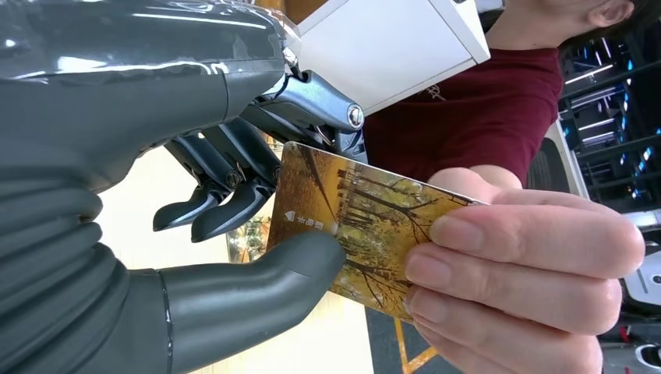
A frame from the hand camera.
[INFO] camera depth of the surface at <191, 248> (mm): 289
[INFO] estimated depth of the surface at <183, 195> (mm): 296
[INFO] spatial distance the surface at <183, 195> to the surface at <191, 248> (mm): 47
